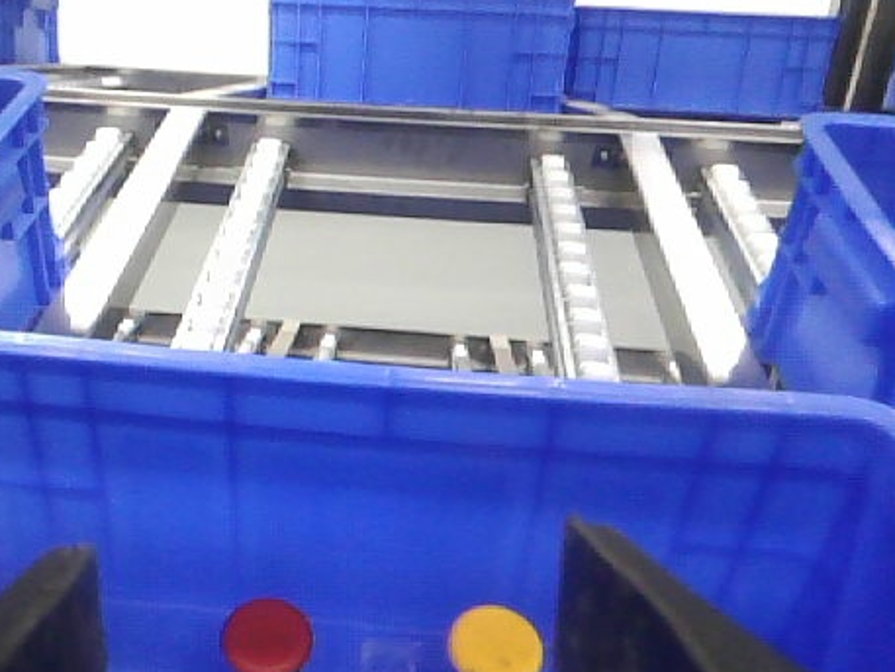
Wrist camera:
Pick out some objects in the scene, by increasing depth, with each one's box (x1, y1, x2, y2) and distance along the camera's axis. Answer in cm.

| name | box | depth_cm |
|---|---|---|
| metal roller rack | [39, 67, 801, 384] | 99.2 |
| blue plastic bin | [568, 6, 838, 118] | 165.7 |

